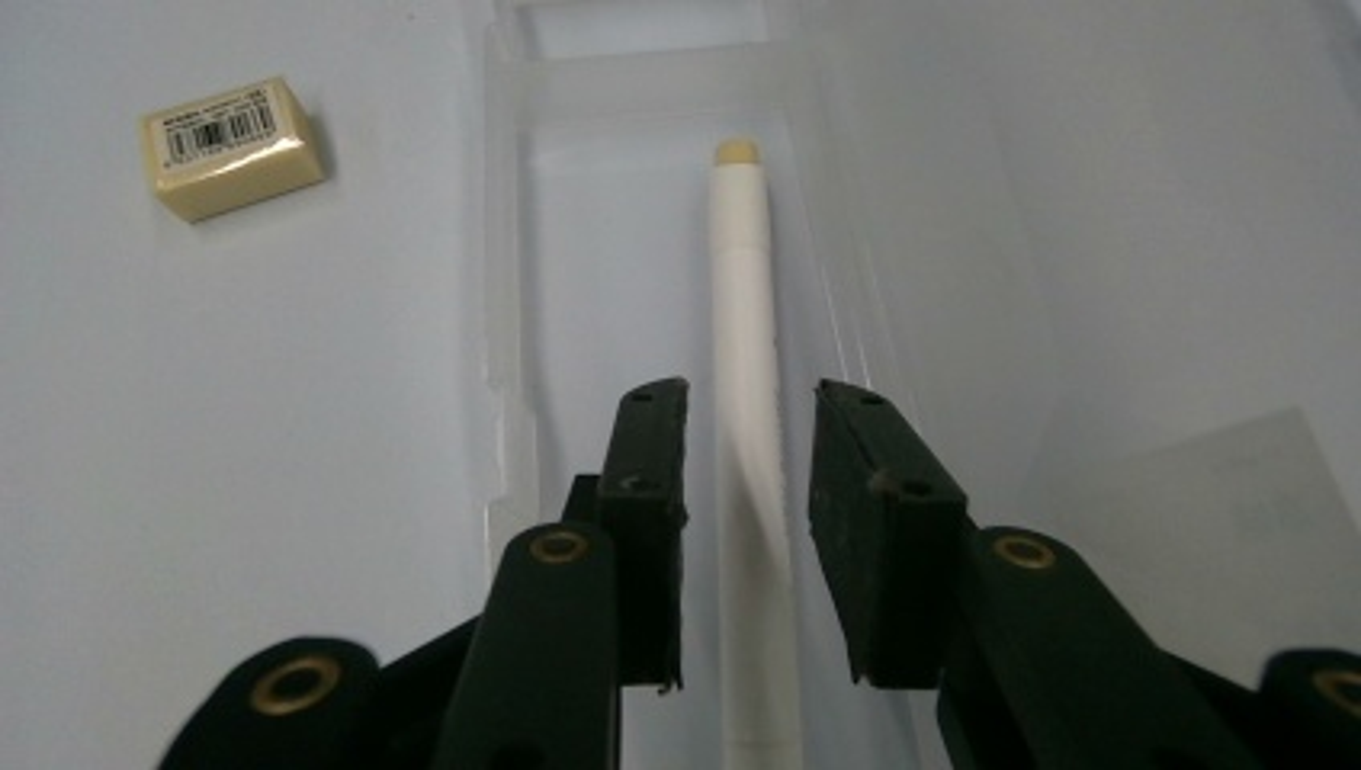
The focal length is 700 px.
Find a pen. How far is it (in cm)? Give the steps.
Position in the image: (749, 322)
Edge pixels: (721, 455), (782, 453)
Size in the image = √((782 − 721)² + (455 − 453)²) = 61 px
True size ≈ 1.1 cm
Distance = focal length × true size ÷ size in the image = 700 × 1.1 ÷ 61 = 12.6 cm
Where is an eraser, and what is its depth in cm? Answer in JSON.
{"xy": [232, 145], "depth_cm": 15.2}
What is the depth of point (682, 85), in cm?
17.5
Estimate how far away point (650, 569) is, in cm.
7.3
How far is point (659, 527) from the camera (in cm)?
7.2
